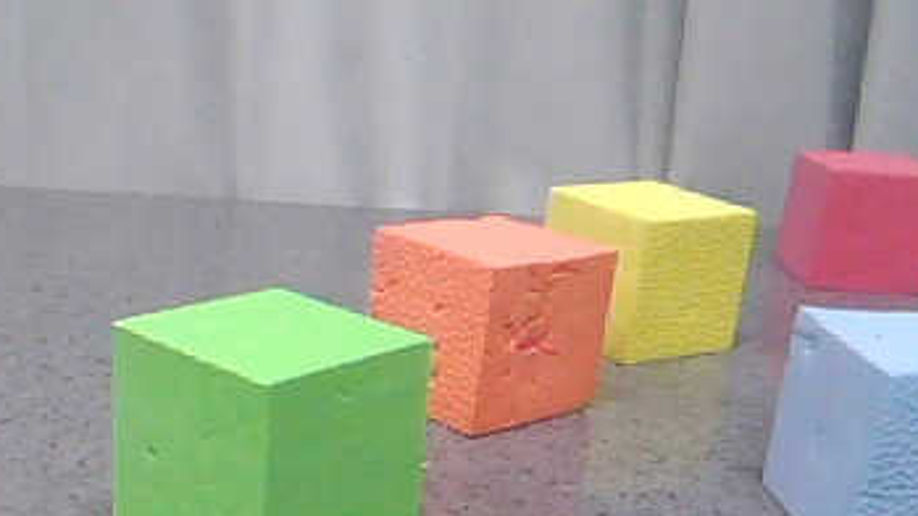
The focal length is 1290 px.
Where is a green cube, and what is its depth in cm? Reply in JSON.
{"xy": [269, 409], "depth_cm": 30.0}
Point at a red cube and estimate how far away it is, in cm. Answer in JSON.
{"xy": [864, 211], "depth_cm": 63.9}
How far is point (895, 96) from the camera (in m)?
0.757
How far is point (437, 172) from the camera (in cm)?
77.7
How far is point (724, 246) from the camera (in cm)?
52.6
